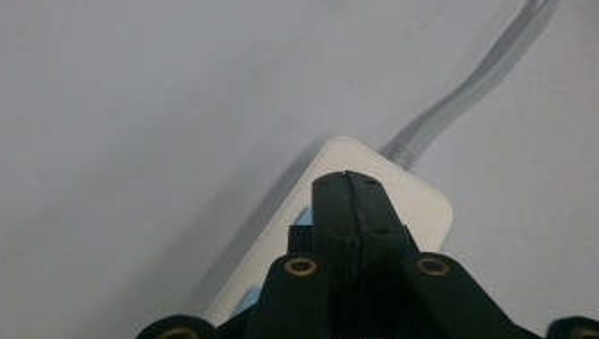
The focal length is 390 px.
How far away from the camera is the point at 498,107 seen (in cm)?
23.7

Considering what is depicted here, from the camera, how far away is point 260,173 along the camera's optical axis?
0.210 m

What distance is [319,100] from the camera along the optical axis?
229mm

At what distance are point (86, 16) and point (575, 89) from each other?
0.311m

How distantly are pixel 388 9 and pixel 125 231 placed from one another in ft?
0.692

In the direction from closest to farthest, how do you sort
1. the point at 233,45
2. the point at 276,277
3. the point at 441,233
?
the point at 276,277 < the point at 441,233 < the point at 233,45

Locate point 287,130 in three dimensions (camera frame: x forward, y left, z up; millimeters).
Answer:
(220, 7, 22)

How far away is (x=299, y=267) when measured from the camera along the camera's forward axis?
0.073 metres

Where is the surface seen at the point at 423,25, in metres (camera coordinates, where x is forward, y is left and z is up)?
(0.256, -0.083, 0.095)

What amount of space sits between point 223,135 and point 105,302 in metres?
0.101

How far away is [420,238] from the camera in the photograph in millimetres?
174

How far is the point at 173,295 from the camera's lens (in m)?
0.185

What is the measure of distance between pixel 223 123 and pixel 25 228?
0.362 ft

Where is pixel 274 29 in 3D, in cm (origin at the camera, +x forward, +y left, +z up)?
(24.4, 1.5, 8.8)

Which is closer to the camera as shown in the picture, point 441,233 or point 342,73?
point 441,233

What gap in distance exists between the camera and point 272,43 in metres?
0.240

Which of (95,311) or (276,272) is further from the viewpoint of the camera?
(95,311)

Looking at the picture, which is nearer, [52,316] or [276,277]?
[276,277]

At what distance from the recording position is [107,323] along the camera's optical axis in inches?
7.01

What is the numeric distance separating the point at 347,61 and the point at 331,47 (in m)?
0.014

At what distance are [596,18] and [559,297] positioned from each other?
0.204 metres

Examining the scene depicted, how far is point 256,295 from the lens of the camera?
0.517 ft

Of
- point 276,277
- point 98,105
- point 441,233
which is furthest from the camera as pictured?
point 98,105
